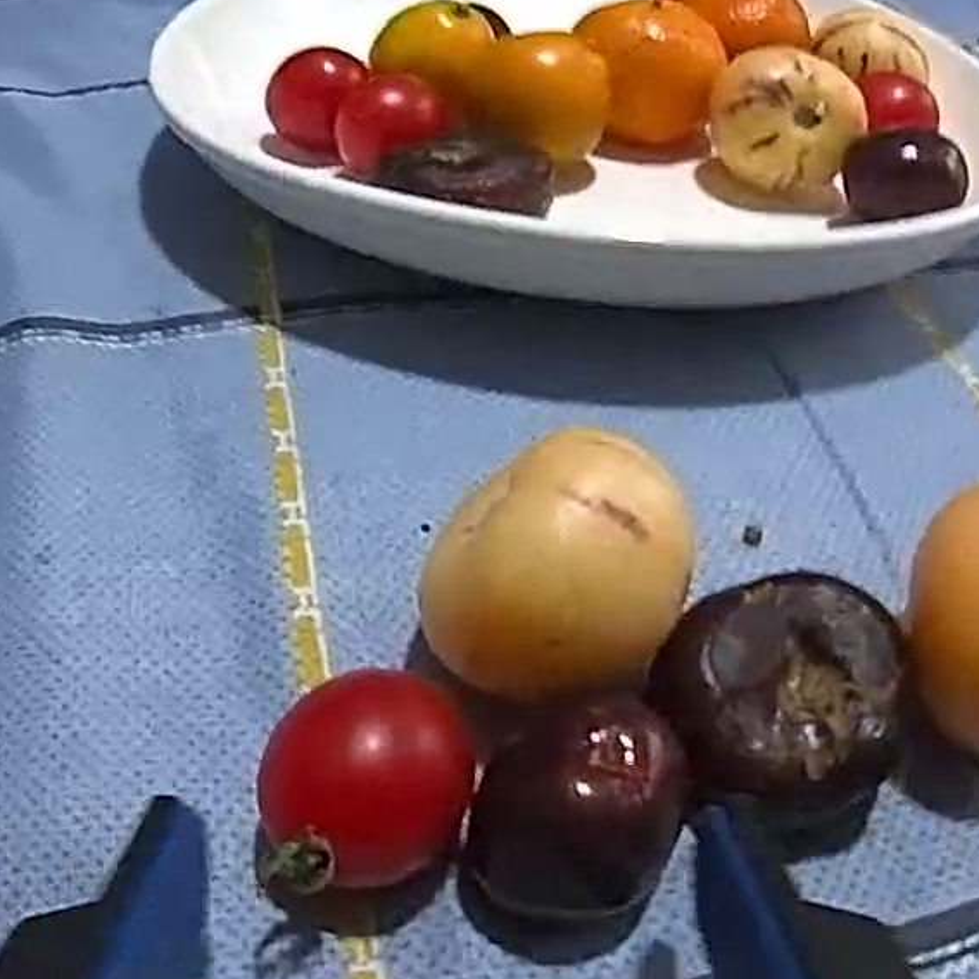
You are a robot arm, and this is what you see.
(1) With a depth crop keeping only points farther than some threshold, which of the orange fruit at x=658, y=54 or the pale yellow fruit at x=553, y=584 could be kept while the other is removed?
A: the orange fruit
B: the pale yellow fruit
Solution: A
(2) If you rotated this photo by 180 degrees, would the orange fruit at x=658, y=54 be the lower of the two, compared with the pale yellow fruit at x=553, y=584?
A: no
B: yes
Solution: B
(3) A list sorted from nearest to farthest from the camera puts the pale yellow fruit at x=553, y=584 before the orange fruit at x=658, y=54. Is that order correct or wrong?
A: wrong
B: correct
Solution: B
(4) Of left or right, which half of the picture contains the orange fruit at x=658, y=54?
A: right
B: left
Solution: A
